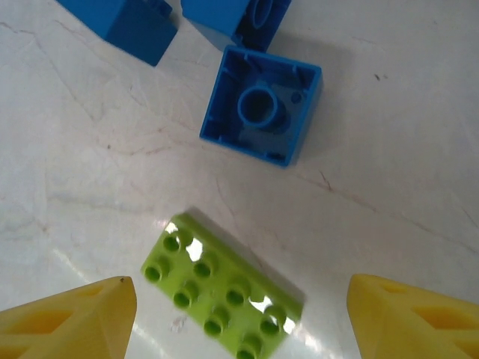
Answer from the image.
Give the sideways, vertical and forward/back distances from the fingertips to the upside-down blue lego located at [262, 105].

Right 0.8 cm, up 5.0 cm, forward 3.9 cm

Give the sideways, vertical and forward/back distances from the fingertips to the flat green lego located at [224, 295].

Left 0.6 cm, down 1.6 cm, forward 1.3 cm

